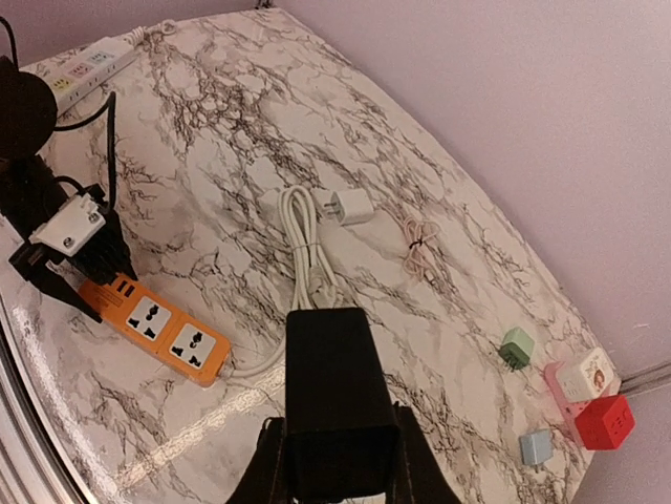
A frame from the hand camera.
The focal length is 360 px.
sensor-to-spot at pixel (427, 327) distance: 42.9 cm
the spot at pixel (460, 248) depth value: 51.3 cm
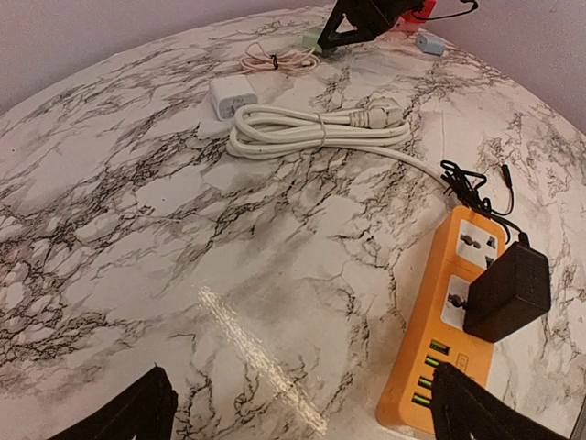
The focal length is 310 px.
sensor-to-spot at pixel (326, 237) distance: 21.9 cm
the spot at pixel (553, 325) depth value: 18.8 cm
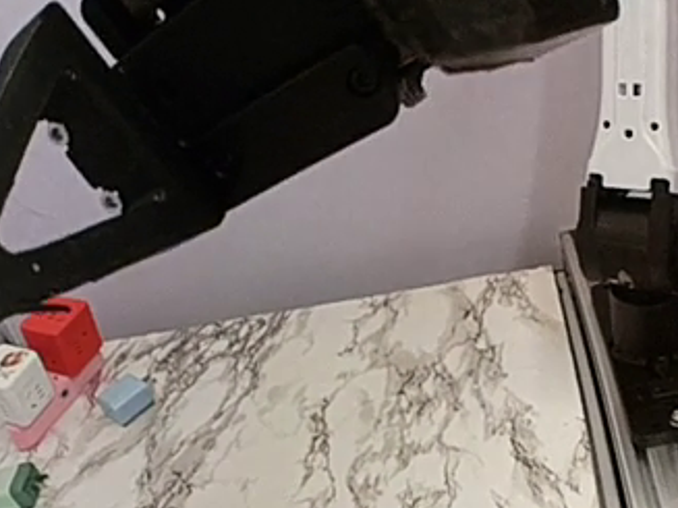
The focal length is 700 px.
sensor-to-spot at pixel (591, 127) distance: 64.8 cm
the spot at pixel (88, 222) depth value: 78.5 cm
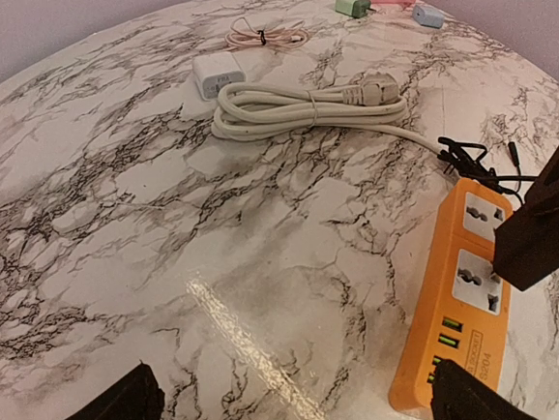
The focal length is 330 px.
sensor-to-spot at pixel (447, 260) distance: 16.6 cm
the spot at pixel (353, 69) depth value: 33.8 cm
